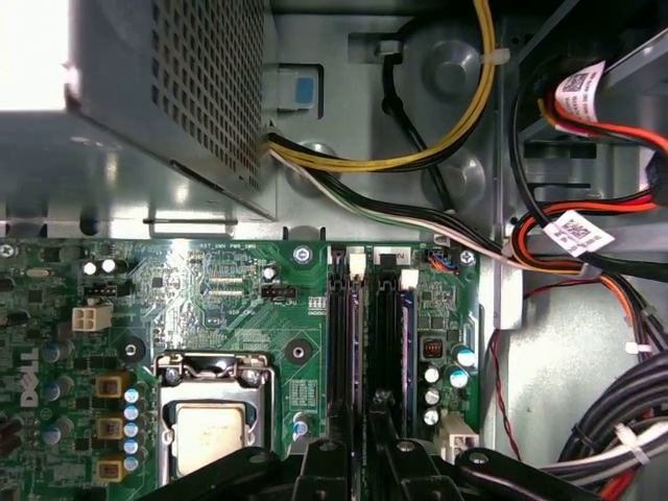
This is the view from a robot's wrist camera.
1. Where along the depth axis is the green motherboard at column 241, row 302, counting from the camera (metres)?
0.184 m.
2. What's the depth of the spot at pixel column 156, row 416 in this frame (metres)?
0.182 m.
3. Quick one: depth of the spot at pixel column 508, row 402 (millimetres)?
196 mm.
